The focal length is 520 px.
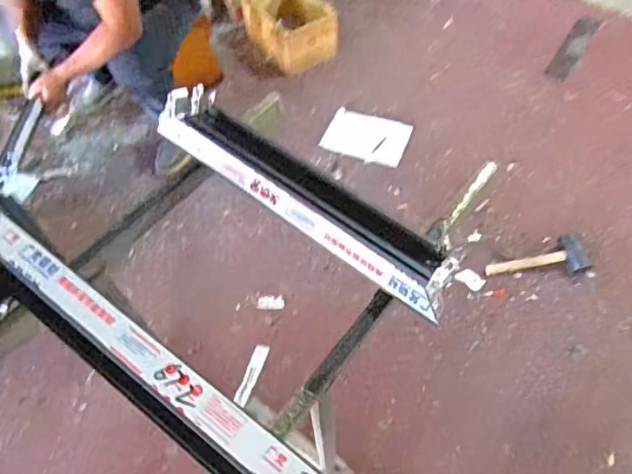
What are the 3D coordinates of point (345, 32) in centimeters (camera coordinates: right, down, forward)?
(13.9, -96.0, 244.6)

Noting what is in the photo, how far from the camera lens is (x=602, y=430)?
1.42 meters

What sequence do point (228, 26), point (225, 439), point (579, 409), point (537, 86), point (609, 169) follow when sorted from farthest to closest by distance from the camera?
point (228, 26) → point (537, 86) → point (609, 169) → point (579, 409) → point (225, 439)

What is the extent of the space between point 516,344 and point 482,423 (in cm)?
26.7

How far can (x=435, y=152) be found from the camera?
190.8cm

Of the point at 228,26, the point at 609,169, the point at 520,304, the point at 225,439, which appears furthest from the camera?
the point at 228,26

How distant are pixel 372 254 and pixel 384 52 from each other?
6.184 feet

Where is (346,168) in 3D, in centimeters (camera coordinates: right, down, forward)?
(11.5, -25.8, 195.3)

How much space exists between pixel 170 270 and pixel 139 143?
0.66m

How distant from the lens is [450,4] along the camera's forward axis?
2.46 metres

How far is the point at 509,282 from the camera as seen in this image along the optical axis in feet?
5.42

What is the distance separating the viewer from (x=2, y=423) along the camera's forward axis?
58.26 inches

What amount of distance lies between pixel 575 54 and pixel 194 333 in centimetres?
182.7

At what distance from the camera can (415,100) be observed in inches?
83.77

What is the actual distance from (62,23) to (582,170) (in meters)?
1.89

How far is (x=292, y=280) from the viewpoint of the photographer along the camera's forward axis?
1.71m

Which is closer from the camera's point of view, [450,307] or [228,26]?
[450,307]

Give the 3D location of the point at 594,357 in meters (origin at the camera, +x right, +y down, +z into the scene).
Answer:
(0.826, 0.356, 1.544)

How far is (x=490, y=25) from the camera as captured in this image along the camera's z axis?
7.893ft

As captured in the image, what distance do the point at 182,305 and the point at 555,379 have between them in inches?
44.89

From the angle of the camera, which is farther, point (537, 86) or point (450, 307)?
point (537, 86)

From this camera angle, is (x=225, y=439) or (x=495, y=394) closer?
(x=225, y=439)

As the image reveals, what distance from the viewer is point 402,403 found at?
1.48 metres
